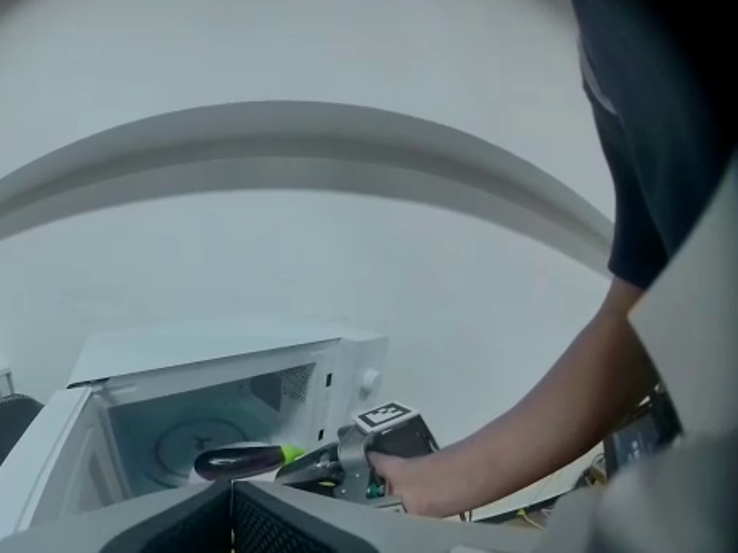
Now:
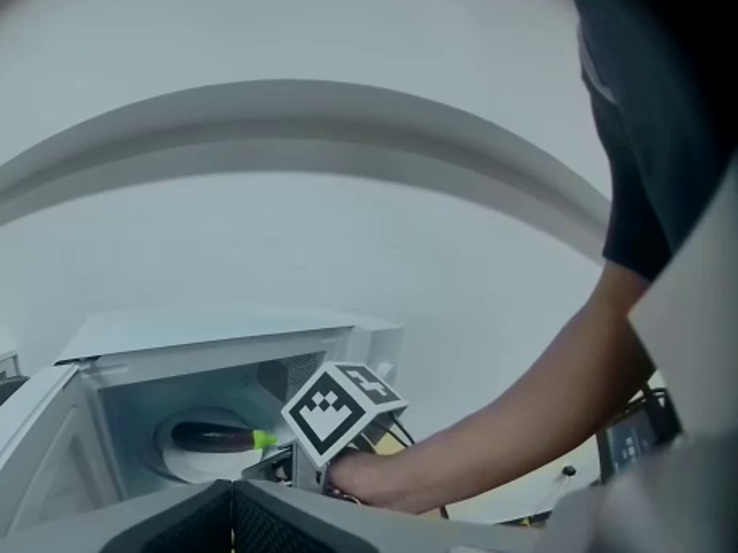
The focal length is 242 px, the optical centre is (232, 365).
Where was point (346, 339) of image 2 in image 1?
[334, 351]
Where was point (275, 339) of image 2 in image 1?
[269, 355]
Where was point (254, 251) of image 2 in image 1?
[244, 266]
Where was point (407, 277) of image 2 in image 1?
[390, 285]
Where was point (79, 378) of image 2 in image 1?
[93, 400]
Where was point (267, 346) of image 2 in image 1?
[262, 361]
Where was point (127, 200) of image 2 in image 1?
[119, 218]
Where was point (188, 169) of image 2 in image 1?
[178, 188]
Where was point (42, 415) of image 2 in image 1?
[69, 437]
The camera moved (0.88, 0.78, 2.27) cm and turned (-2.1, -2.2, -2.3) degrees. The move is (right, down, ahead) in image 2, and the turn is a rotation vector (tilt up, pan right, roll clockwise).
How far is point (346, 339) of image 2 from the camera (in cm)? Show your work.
Same point in image 1: (334, 351)
Lens distortion: small
Without the rotation = (334, 351) rotated by (2.1, 2.2, 2.3) degrees = (346, 346)
Disparity in y = 346 − 339 = 7 px, too small to triangulate
Depth by eye ≈ 32.3 cm
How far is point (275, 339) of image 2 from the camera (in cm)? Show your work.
Same point in image 1: (269, 355)
Lens distortion: small
Without the rotation = (269, 355) rotated by (2.1, 2.2, 2.3) degrees = (279, 348)
Disparity in y = 348 − 339 = 9 px, too small to triangulate
Depth by eye ≈ 26.9 cm
